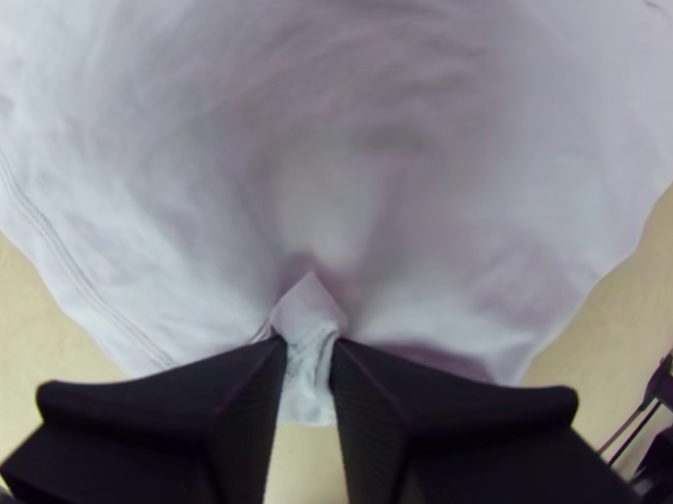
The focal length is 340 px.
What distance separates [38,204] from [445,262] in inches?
5.98

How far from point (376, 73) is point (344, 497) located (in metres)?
0.202

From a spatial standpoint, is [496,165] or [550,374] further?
[550,374]

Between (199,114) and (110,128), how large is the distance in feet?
0.104

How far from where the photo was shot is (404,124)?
0.339 ft

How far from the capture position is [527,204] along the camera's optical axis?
0.119 m

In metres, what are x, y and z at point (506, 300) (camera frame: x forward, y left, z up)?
(0.125, -0.070, -0.020)

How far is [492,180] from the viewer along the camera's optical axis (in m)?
0.114

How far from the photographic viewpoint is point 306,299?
0.110 meters

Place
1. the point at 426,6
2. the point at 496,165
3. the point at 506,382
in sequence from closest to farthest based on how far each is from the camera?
the point at 426,6
the point at 496,165
the point at 506,382

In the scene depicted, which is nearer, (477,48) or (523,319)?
(477,48)

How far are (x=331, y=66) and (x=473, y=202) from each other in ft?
0.222

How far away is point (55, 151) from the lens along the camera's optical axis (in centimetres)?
8.4

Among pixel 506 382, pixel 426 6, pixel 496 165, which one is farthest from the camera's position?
pixel 506 382

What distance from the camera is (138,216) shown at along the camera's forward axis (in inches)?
3.80

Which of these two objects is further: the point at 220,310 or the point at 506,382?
the point at 506,382

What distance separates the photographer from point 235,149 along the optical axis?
97 millimetres

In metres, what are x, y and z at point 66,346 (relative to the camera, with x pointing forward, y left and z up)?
(0.103, 0.111, -0.040)

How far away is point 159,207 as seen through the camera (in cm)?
9.7

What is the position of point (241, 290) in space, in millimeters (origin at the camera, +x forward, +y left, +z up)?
(109, 31, -13)

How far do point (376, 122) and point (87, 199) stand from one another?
0.100 metres

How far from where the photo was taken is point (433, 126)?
105mm

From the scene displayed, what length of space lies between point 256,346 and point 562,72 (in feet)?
0.530
